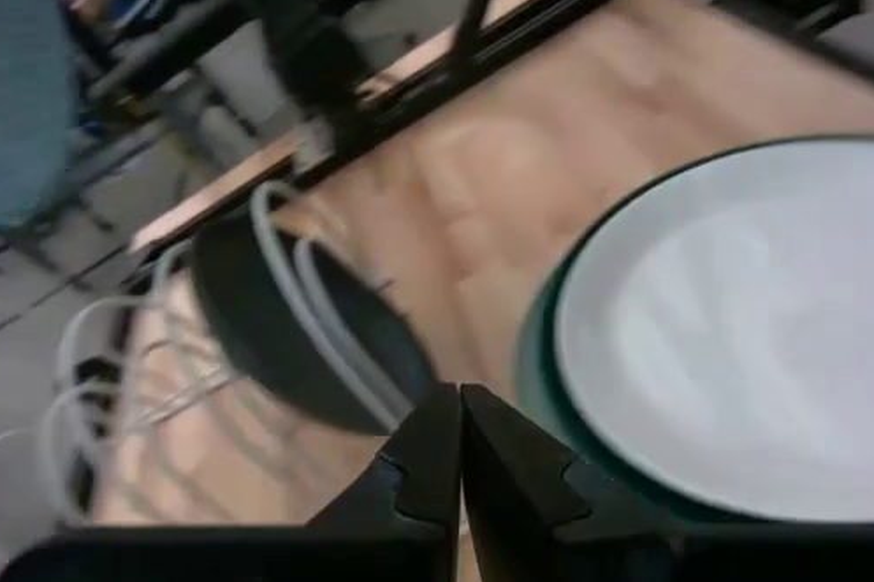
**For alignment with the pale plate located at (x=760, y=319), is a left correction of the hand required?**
No

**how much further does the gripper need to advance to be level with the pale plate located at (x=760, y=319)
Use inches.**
8.4 in

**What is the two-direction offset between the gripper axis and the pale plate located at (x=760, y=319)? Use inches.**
Right by 7.7 in / down by 2.5 in

